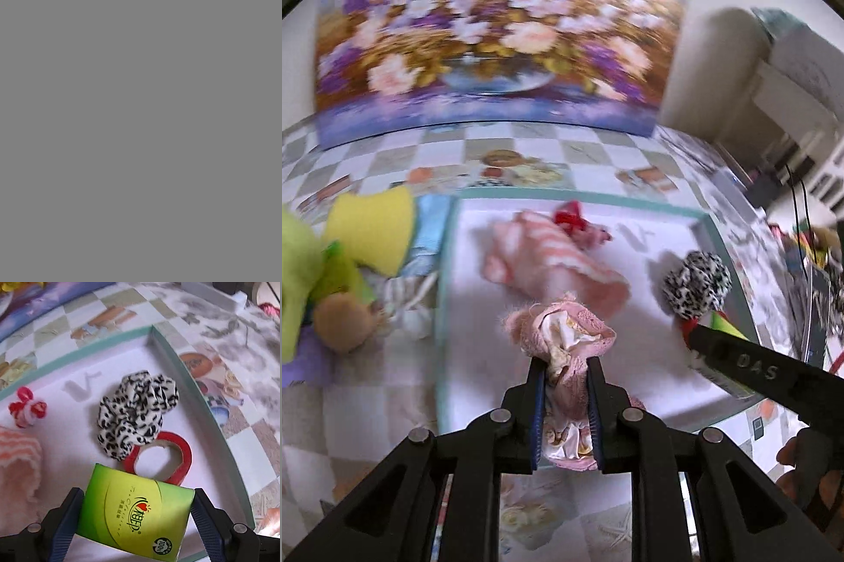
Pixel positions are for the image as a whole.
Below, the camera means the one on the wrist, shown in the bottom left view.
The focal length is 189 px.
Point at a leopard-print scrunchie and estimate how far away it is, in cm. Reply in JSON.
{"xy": [138, 411], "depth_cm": 14.3}
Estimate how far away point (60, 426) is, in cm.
19.4
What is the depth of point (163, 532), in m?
0.09
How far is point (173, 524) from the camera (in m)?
0.10
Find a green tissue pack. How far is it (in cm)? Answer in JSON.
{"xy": [135, 512], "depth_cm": 9.8}
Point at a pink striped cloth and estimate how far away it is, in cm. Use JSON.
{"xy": [5, 457], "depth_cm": 13.9}
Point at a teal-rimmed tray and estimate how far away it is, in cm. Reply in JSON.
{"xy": [195, 407], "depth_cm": 17.0}
